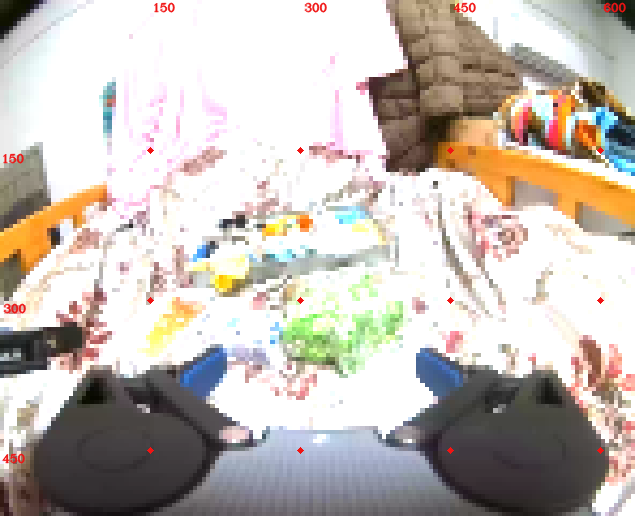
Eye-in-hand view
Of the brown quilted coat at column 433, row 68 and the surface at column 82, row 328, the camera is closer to the surface at column 82, row 328.
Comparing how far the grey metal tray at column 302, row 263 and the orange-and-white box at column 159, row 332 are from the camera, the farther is the grey metal tray.
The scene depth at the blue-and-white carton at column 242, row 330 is 34.5 cm.
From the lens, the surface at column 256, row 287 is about 46.6 cm away.
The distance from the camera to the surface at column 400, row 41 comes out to 68.3 cm.
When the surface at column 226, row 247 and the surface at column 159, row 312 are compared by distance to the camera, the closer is the surface at column 159, row 312.
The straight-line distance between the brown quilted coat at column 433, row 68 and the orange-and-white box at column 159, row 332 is 87.0 cm.
